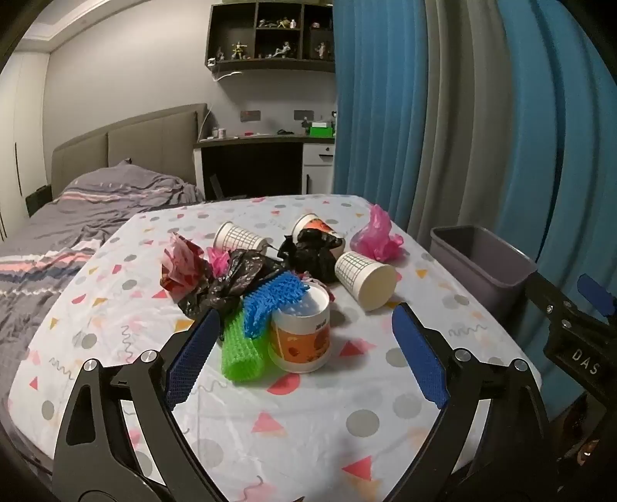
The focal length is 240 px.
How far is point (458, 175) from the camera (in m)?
0.537
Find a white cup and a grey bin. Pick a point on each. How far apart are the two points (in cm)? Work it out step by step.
White cup: at (369, 279), depth: about 28.9 cm
Grey bin: at (491, 269), depth: about 47.7 cm
Gap across the image: about 41.0 cm
Depth gap = 47.7 - 28.9 = 18.8 cm
Straight-line distance = sqrt(gap across the image^2 + depth gap^2) = sqrt(41.0^2 + 18.8^2) = 45.1 cm
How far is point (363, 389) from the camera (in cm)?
20.7
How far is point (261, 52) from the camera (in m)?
1.320
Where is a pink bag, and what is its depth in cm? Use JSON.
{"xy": [373, 241], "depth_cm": 39.9}
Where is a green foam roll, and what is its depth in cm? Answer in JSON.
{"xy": [245, 356], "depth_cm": 19.3}
